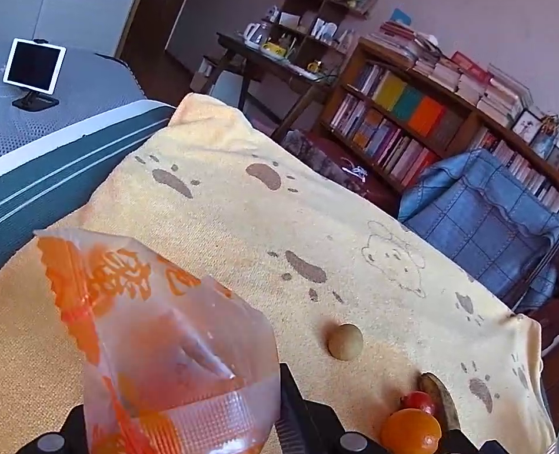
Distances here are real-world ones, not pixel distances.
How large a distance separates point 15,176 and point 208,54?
4.095m

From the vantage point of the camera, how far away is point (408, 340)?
0.318m

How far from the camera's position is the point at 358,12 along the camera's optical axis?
2123mm

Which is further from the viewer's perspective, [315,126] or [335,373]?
[315,126]

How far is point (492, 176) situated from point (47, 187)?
1319 mm

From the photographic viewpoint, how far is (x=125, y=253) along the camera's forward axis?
0.291ft

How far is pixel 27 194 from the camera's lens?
23.5 centimetres

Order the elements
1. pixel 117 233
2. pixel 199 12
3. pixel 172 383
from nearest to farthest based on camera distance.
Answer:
pixel 172 383 → pixel 117 233 → pixel 199 12

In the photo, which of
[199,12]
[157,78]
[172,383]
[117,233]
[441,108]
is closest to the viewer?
[172,383]

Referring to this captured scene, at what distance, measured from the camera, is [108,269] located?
85 mm

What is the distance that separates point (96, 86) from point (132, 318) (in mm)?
1707

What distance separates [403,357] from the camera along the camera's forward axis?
294 millimetres

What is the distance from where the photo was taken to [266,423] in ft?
0.278

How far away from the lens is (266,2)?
3.047 meters

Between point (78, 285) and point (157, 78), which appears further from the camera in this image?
point (157, 78)

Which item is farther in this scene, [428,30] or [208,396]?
[428,30]

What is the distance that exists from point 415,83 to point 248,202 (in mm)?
1668

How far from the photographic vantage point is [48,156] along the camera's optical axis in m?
0.286

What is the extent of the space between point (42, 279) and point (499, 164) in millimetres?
1388

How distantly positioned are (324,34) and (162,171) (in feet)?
7.553

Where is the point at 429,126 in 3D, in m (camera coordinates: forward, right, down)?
(1.610, 0.738, -0.495)

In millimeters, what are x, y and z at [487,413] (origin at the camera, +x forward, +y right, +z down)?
(302, 233, 180)

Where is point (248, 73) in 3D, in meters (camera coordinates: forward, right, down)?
(2.919, -0.209, -1.325)
